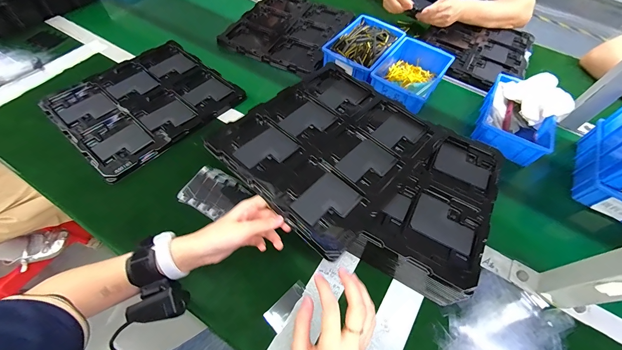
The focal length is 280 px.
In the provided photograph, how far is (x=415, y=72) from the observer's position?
71.3cm

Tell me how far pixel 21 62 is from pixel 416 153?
891mm

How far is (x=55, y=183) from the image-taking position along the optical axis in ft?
1.601

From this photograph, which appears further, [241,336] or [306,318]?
[241,336]

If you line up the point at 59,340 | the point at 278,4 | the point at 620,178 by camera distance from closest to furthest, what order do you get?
the point at 59,340 → the point at 620,178 → the point at 278,4

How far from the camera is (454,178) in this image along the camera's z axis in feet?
1.538

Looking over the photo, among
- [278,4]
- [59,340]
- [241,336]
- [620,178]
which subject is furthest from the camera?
[278,4]

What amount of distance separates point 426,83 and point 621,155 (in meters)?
0.376

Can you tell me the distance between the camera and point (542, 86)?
612 mm

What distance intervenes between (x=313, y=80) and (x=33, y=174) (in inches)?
21.01

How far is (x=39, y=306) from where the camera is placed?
0.303 metres

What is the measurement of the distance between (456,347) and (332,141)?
0.361 m

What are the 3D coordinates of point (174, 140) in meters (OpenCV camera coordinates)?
(-0.276, -0.070, 0.557)

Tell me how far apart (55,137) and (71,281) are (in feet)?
1.131

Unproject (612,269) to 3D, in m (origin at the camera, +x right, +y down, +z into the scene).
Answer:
(0.378, 0.118, 0.348)

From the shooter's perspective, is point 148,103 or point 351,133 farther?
point 148,103

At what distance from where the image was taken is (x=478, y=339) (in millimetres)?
406

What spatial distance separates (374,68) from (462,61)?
0.296 m

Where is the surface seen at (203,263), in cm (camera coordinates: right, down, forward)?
(-14.1, 11.6, 36.1)

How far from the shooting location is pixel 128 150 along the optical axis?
21.14 inches

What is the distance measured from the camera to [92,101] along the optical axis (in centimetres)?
59.6

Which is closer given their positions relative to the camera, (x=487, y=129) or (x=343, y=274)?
(x=343, y=274)

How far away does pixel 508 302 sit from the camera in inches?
17.14
